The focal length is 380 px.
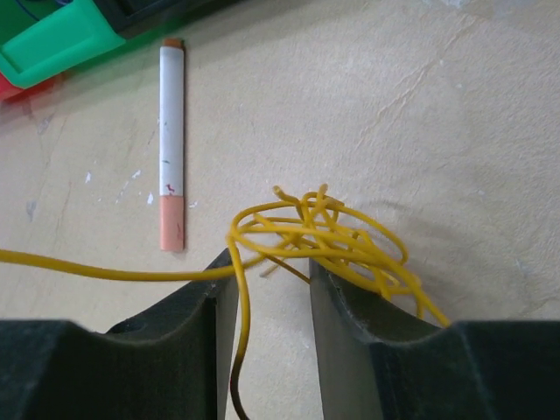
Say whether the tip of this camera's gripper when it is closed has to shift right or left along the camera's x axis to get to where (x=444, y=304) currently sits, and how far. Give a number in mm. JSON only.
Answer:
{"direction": "right", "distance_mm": 63}

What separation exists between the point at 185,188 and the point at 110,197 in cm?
7.1

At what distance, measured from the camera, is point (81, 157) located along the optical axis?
0.908 feet

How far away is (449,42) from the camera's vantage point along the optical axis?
14.6cm

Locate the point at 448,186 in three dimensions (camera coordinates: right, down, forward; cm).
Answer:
(6.2, -0.9, 14.1)

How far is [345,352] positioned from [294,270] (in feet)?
0.315

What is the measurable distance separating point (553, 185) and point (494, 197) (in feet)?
0.057

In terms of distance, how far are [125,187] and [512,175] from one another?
0.214m

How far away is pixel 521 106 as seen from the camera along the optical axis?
0.131 meters

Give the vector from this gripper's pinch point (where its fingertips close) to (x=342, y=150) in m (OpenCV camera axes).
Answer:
(0.030, -0.044, 0.016)

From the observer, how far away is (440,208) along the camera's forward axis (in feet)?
0.466

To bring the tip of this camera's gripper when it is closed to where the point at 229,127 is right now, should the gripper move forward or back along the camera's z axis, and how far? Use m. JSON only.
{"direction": "forward", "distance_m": 0.053}

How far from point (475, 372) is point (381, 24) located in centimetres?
16.0

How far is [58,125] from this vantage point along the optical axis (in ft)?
0.983

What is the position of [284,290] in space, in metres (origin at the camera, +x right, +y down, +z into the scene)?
(0.002, 0.037, 0.175)

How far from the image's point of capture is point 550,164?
12.5cm

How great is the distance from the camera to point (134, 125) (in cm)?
24.6

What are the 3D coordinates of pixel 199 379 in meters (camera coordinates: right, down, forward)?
(-0.017, 0.035, 0.077)

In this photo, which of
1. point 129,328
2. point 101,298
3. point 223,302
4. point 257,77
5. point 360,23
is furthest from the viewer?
point 101,298

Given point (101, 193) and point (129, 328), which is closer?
point (129, 328)

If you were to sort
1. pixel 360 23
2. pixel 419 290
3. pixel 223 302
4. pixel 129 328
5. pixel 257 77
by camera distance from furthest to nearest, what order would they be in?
pixel 257 77
pixel 360 23
pixel 419 290
pixel 223 302
pixel 129 328

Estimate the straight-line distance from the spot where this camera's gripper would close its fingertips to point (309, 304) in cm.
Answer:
3.4

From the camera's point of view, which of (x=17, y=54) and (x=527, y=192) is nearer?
(x=527, y=192)

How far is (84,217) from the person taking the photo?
0.269m

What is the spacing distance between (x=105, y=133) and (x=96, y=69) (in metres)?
0.052

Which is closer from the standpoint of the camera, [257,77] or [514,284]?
[514,284]

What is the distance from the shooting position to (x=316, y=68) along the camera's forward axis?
17.6cm
